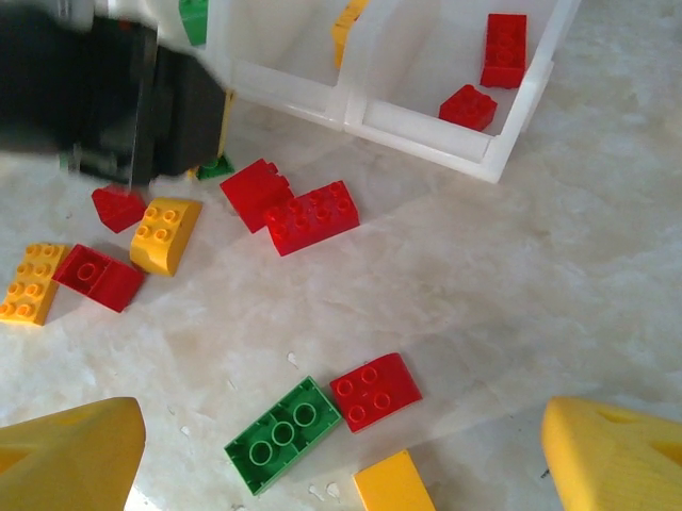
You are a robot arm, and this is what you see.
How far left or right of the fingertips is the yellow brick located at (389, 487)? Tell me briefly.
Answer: About 0.024 m to the right.
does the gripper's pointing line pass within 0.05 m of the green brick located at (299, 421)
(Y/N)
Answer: N
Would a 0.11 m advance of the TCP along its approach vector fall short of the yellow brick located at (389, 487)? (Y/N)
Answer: N
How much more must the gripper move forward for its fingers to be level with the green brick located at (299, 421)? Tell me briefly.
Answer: Approximately 0.110 m.
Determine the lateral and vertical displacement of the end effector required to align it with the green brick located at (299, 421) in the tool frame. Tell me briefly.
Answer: Move 0.024 m to the left and 0.118 m down.
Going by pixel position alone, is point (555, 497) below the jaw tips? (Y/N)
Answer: Y.
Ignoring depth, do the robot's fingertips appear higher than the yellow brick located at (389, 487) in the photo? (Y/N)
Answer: Y.
